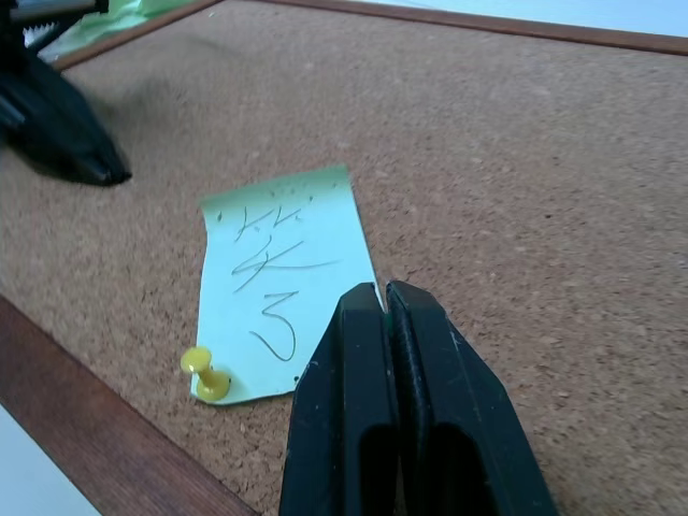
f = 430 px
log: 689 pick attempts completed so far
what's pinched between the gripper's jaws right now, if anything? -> nothing, jaws look closed and empty
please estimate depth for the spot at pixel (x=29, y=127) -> 15.8 cm
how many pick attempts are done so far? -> 689 pick attempts have been completed so far.
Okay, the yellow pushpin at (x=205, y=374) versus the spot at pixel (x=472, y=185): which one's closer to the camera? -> the yellow pushpin at (x=205, y=374)
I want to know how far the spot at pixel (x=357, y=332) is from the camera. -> 7.6 cm
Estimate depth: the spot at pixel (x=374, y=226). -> 13.9 cm
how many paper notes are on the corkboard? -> just one
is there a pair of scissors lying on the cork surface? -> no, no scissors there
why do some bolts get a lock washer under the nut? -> It helps keep the nut from working loose under vibration.
